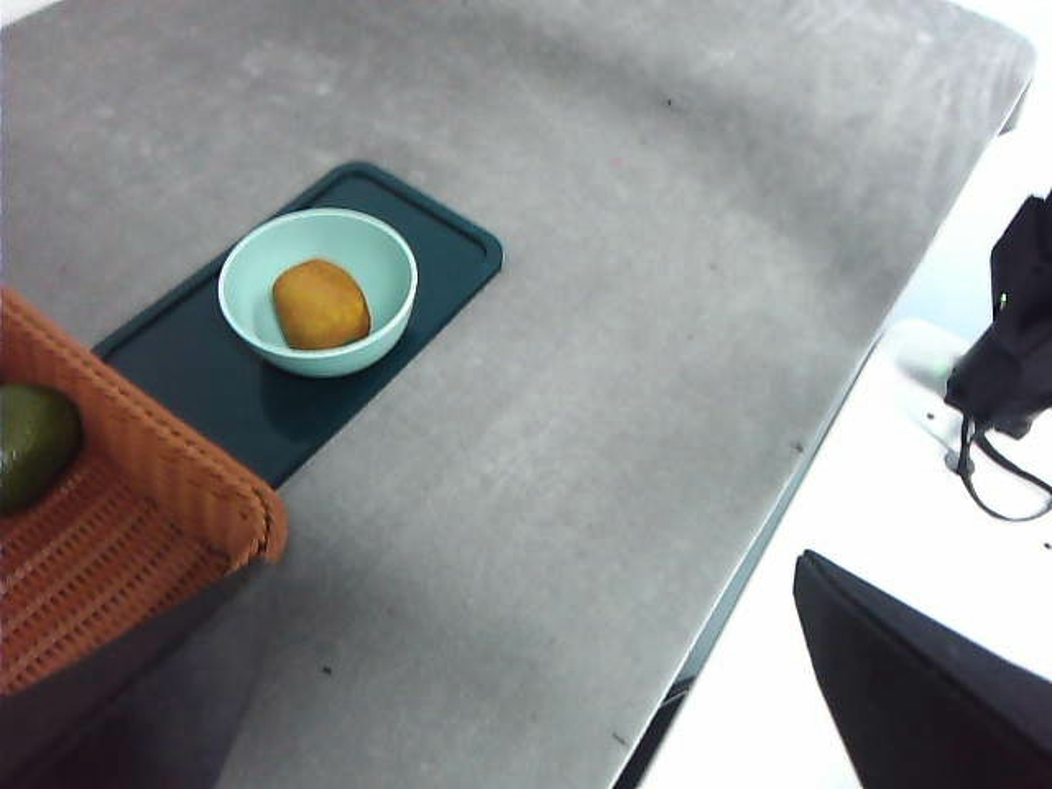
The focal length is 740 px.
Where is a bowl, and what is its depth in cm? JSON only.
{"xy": [247, 321], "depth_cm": 48.4}
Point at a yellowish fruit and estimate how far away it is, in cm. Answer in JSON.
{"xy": [321, 304], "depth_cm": 47.2}
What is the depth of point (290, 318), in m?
0.47
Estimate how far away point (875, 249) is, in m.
0.61
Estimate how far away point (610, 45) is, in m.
0.74
